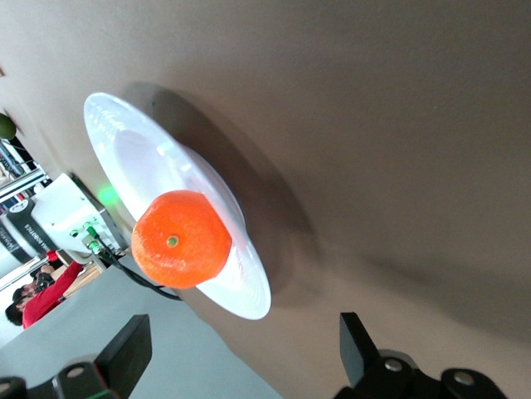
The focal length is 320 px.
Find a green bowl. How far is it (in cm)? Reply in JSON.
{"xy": [8, 129], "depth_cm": 97.4}
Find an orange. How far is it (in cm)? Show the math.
Position in the image: (181, 241)
Edge pixels: (152, 201), (205, 280)
Span in the image = √((205 − 152)² + (280 − 201)²) = 95 px
Actual span ≈ 6.8 cm
Distance = focal length × actual span ÷ span in the image = 320 × 6.8 ÷ 95 = 22.9 cm
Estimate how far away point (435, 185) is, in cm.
12.3
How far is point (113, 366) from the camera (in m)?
0.11
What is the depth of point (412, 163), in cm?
12.4
